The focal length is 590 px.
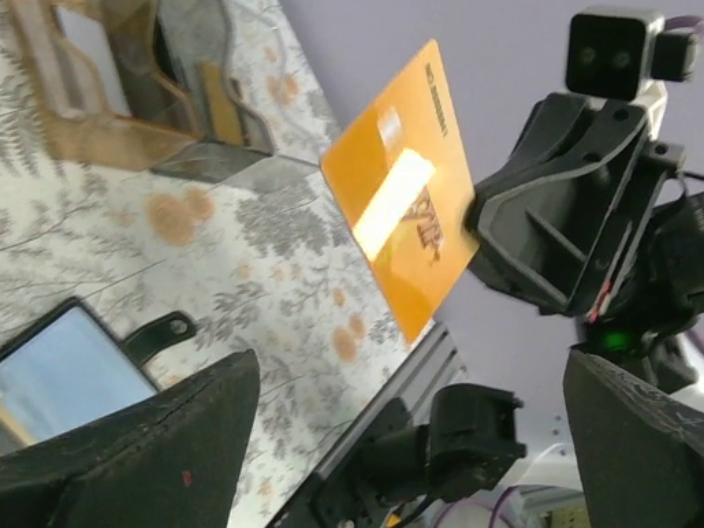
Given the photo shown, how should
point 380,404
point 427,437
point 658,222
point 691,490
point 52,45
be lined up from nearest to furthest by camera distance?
point 691,490
point 658,222
point 52,45
point 427,437
point 380,404

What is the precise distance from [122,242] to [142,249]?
0.017 m

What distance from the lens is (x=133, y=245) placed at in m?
0.439

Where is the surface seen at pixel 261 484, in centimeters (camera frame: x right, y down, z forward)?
(-6.7, 16.7, 44.6)

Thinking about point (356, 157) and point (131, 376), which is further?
point (131, 376)

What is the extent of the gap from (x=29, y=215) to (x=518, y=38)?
0.563 m

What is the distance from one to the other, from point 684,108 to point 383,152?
2.054 feet

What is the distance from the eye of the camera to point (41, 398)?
338mm

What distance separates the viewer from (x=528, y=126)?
0.920 feet

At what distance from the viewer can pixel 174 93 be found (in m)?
0.457

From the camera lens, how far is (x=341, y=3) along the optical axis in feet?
2.560

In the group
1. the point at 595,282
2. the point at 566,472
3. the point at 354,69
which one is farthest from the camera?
the point at 354,69

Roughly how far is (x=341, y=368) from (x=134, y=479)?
1.668ft

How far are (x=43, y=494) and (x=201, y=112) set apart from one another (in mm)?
494

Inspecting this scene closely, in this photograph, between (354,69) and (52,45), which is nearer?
(52,45)

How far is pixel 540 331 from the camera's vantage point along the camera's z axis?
0.782 meters

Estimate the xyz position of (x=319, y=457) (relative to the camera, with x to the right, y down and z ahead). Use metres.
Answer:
(-0.027, 0.168, 0.509)

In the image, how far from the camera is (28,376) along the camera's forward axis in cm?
33.8

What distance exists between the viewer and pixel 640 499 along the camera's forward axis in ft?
0.306

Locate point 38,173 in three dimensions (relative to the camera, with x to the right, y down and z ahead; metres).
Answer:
(-0.197, -0.057, 0.401)

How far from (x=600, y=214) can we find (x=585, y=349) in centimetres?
14.2

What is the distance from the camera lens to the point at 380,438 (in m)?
0.549

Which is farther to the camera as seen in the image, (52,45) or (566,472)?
(566,472)
